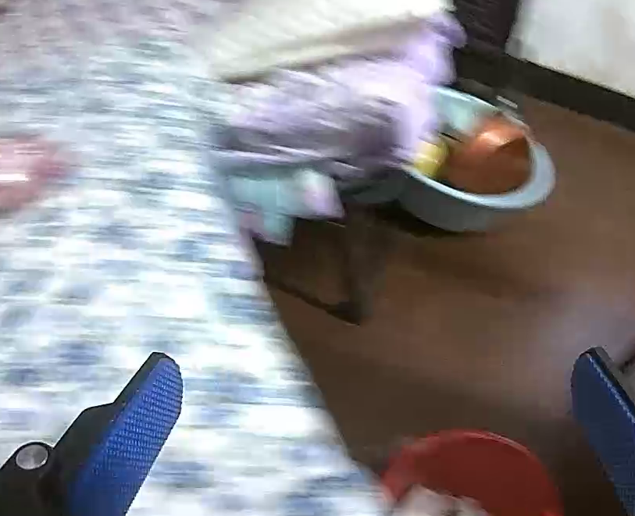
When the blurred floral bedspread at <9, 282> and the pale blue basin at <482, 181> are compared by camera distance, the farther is the pale blue basin.
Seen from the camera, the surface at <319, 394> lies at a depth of 0.76 metres.
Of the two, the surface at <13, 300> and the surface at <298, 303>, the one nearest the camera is the surface at <13, 300>.
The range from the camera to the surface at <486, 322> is 0.86 metres.
